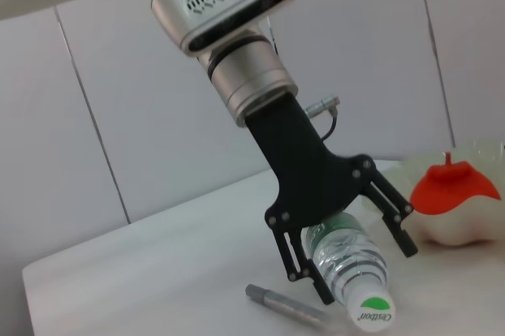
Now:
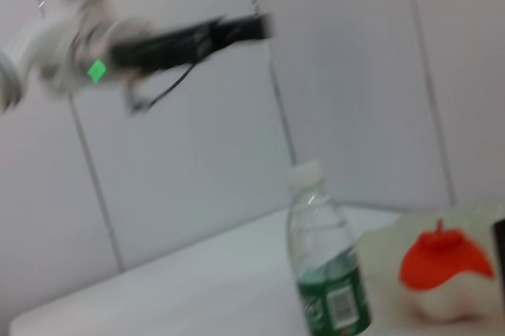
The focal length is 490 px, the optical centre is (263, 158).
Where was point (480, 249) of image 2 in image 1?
[488, 178]
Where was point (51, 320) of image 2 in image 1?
[62, 269]
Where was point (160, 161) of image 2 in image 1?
[161, 114]
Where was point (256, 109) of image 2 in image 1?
hidden
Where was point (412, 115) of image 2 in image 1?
[414, 60]
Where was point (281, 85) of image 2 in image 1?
[280, 37]
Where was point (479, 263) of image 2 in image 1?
[488, 189]
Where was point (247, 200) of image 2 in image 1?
[248, 154]
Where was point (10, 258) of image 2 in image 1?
[17, 211]
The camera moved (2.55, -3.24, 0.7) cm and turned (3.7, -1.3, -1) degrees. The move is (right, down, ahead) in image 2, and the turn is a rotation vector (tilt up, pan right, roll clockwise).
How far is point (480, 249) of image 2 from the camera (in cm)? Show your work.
Match in image 1: (488, 178)
Lens distortion: small
Corrected for the turn = (488, 178) rotated by (-3.7, 1.3, 1) degrees = (502, 214)
Shift in y = 214 - 249 = -35 px
Pixels from centre = 214 - 158 = 56 px
Depth = (focal length * move down - pixels from centre * move ahead) / shift = (490 * (-3.24) - 56 * 0.7) / (-35) = (-1587.6 - 39.2) / (-35) = -1626.8 / (-35) = 46.5 cm
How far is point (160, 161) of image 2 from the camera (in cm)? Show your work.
Match in image 1: (161, 114)
Lens distortion: small
Corrected for the turn = (161, 114) rotated by (-3.7, 1.3, 1) degrees = (173, 144)
Shift in y = 144 - 161 = -17 px
Pixels from centre = 144 - 158 = -14 px
Depth = (focal length * move down - pixels from centre * move ahead) / shift = (490 * (-3.24) - (-14) * 0.7) / (-17) = (-1587.6 - (-9.8)) / (-17) = -1577.8 / (-17) = 92.8 cm
